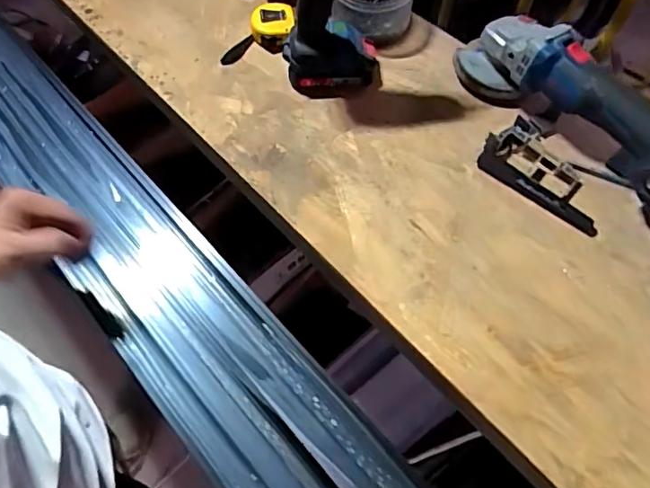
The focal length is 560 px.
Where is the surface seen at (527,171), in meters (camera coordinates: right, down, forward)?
(0.233, -0.088, 0.668)

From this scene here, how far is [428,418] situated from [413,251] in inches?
15.73

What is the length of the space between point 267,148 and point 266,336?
0.247 m

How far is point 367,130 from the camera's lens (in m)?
0.706

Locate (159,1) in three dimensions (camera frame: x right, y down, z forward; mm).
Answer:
(-267, -390, 842)

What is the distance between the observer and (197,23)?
0.807m

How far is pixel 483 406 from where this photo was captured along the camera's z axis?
1.833ft

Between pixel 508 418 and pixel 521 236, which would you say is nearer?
pixel 508 418

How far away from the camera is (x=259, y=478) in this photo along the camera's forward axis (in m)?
0.503

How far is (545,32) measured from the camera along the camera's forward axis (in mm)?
647

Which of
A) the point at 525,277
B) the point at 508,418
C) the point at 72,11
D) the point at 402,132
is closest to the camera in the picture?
the point at 508,418

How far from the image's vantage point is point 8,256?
0.435m

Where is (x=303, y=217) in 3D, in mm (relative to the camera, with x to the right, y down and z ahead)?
(-26, -32, 642)

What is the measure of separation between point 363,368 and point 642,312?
1.472 feet

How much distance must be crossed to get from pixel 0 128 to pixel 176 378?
419 millimetres

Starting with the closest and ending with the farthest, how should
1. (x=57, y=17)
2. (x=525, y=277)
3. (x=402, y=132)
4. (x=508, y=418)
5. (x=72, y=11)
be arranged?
(x=508, y=418)
(x=525, y=277)
(x=402, y=132)
(x=72, y=11)
(x=57, y=17)

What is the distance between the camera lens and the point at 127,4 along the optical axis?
32.69 inches

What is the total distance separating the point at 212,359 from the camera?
548mm

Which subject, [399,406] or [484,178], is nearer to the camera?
[484,178]

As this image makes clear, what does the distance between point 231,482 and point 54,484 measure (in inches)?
7.31

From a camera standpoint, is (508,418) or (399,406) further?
(399,406)

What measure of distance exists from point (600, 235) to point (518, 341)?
6.38 inches

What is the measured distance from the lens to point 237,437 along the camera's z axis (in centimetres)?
51.7
